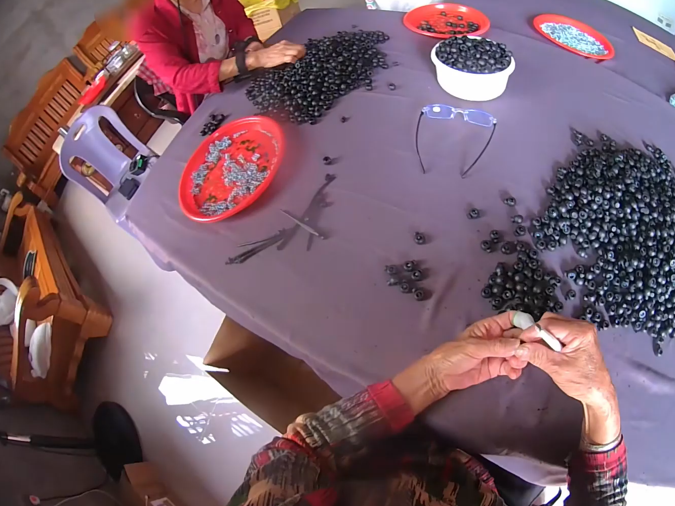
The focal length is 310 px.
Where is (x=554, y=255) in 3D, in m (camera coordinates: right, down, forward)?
(0.315, 0.002, 0.377)

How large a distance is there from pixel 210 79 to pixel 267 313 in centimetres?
62.2

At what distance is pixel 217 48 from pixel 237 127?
41.9 centimetres

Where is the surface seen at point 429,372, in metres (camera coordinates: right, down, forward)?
(0.107, 0.143, 0.341)

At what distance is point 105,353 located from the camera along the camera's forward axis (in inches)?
48.21

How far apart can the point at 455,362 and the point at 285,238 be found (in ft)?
1.06

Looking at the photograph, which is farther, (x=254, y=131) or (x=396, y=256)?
(x=254, y=131)

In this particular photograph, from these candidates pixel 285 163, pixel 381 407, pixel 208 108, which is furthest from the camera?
pixel 208 108

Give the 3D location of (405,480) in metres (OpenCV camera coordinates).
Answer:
(0.066, 0.259, 0.280)

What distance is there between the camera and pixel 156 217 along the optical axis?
26.48 inches

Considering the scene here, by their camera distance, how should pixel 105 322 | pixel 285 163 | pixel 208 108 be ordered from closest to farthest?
pixel 285 163 < pixel 208 108 < pixel 105 322

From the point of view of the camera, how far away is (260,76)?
73.9 cm

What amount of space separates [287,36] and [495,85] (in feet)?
2.13

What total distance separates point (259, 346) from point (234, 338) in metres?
0.09

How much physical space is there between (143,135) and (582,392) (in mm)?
2251

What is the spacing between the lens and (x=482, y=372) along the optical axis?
13.01 inches

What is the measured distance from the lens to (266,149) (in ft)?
2.00

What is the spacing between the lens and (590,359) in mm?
216

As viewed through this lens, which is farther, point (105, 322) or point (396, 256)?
point (105, 322)

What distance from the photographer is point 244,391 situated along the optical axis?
2.358ft

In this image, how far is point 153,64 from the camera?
2.104 ft

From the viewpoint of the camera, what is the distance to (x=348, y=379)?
0.41 m

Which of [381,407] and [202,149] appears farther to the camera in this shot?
[202,149]
